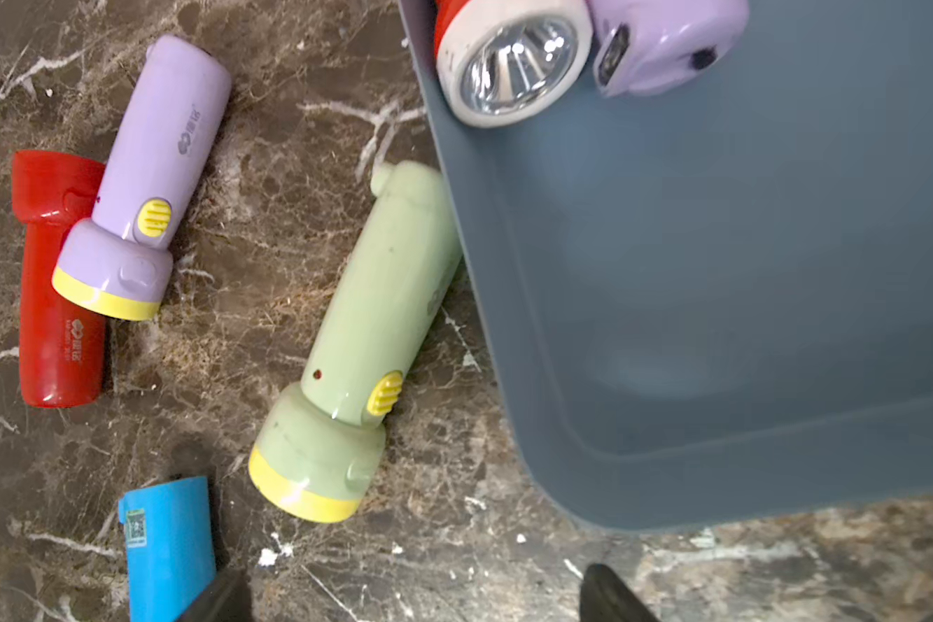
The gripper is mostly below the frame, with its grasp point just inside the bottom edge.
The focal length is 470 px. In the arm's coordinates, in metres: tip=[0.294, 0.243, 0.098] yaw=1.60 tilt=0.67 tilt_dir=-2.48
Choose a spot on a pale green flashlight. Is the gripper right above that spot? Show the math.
Pale green flashlight: at (315, 457)
Going straight down, the gripper lands at: (516, 486)
Offset right in the picture ≈ -0.058 m
Offset up in the picture ≈ 0.013 m
Picture right, in the arm's axes = (cos(yaw), sin(yaw)) = (cos(1.60), sin(1.60)) = (-0.029, 1.000)
Picture up, in the arm's axes = (-sin(yaw), cos(yaw)) = (-1.000, -0.029)
Move = offset right × picture right + offset up × picture up = -0.058 × (-0.029, 1.000) + 0.013 × (-1.000, -0.029) = (-0.011, -0.058) m
New position = tip + move = (0.294, 0.243) + (-0.011, -0.058) = (0.283, 0.185) m
Length of the move = √((-0.011)² + (-0.058)²) = 0.059 m
Lined up (within 0.02 m)? 0.059 ≥ 0.02, so no
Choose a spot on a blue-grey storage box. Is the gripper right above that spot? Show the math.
Blue-grey storage box: at (777, 259)
Going straight down, the gripper lands at: (516, 486)
Offset right in the picture ≈ 0.080 m
Offset up in the picture ≈ 0.073 m
Picture right, in the arm's axes = (cos(yaw), sin(yaw)) = (cos(1.60), sin(1.60)) = (-0.029, 1.000)
Picture up, in the arm's axes = (-sin(yaw), cos(yaw)) = (-1.000, -0.029)
Move = offset right × picture right + offset up × picture up = 0.080 × (-0.029, 1.000) + 0.073 × (-1.000, -0.029) = (-0.075, 0.078) m
New position = tip + move = (0.294, 0.243) + (-0.075, 0.078) = (0.219, 0.321) m
Length of the move = √((-0.075)² + 0.078²) = 0.108 m
Lined up (within 0.02 m)? 0.108 ≥ 0.02, so no
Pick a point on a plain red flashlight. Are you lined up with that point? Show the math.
Plain red flashlight: at (516, 23)
Going straight down, the gripper lands at: (516, 486)
Offset right in the picture ≈ 0.012 m
Offset up in the picture ≈ 0.132 m
Picture right, in the arm's axes = (cos(yaw), sin(yaw)) = (cos(1.60), sin(1.60)) = (-0.029, 1.000)
Picture up, in the arm's axes = (-sin(yaw), cos(yaw)) = (-1.000, -0.029)
Move = offset right × picture right + offset up × picture up = 0.012 × (-0.029, 1.000) + 0.132 × (-1.000, -0.029) = (-0.132, 0.008) m
New position = tip + move = (0.294, 0.243) + (-0.132, 0.008) = (0.162, 0.251) m
Length of the move = √((-0.132)² + 0.008²) = 0.132 m
Lined up (within 0.02 m)? 0.132 ≥ 0.02, so no
